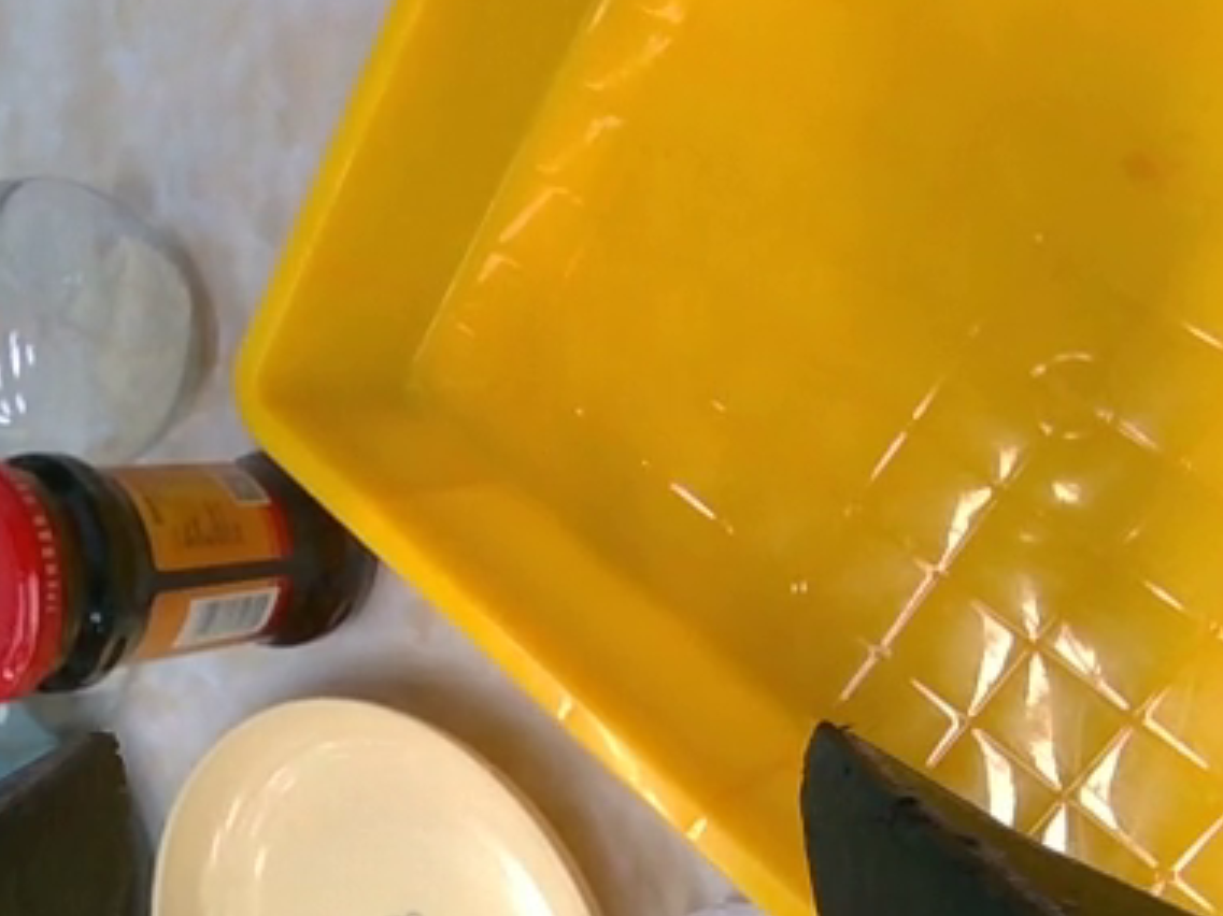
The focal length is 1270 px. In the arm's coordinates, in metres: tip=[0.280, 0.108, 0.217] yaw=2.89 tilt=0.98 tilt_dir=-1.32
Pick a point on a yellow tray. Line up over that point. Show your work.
Yellow tray: pixel (905, 269)
Where the gripper would land: (952, 630)
Error right in the image ≈ -0.013 m
Error up in the image ≈ 0.090 m
Image right, in the arm's axes = (cos(yaw), sin(yaw)) = (cos(2.89), sin(2.89)) = (-0.969, 0.249)
Image up, in the arm's axes = (-sin(yaw), cos(yaw)) = (-0.249, -0.969)
Move = error right × image right + error up × image up = -0.013 × (-0.969, 0.249) + 0.090 × (-0.249, -0.969) = (-0.010, -0.090) m
New position = tip + move = (0.280, 0.108) + (-0.010, -0.090) = (0.270, 0.018) m
Distance to move = √((-0.010)² + (-0.090)²) = 0.091 m
Already lined up (within 0.02 m)? 0.091 ≥ 0.02, so no
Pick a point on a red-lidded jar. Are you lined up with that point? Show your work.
Red-lidded jar: pixel (53, 572)
Where the gripper would land: (952, 630)
Error right in the image ≈ -0.186 m
Error up in the image ≈ 0.012 m
Image right, in the arm's axes = (cos(yaw), sin(yaw)) = (cos(2.89), sin(2.89)) = (-0.969, 0.249)
Image up, in the arm's axes = (-sin(yaw), cos(yaw)) = (-0.249, -0.969)
Move = error right × image right + error up × image up = -0.186 × (-0.969, 0.249) + 0.012 × (-0.249, -0.969) = (0.177, -0.058) m
New position = tip + move = (0.280, 0.108) + (0.177, -0.058) = (0.457, 0.050) m
Distance to move = √(0.177² + (-0.058)²) = 0.186 m
Lined up (within 0.02 m)? 0.186 ≥ 0.02, so no
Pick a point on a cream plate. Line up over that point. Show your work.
Cream plate: pixel (340, 830)
Where the gripper would land: (952, 630)
Error right in the image ≈ -0.201 m
Error up in the image ≈ -0.081 m
Image right, in the arm's axes = (cos(yaw), sin(yaw)) = (cos(2.89), sin(2.89)) = (-0.969, 0.249)
Image up, in the arm's axes = (-sin(yaw), cos(yaw)) = (-0.249, -0.969)
Move = error right × image right + error up × image up = -0.201 × (-0.969, 0.249) + (-0.081) × (-0.249, -0.969) = (0.215, 0.028) m
New position = tip + move = (0.280, 0.108) + (0.215, 0.028) = (0.495, 0.136) m
Distance to move = √(0.215² + 0.028²) = 0.217 m
Already lined up (within 0.02 m)? 0.217 ≥ 0.02, so no
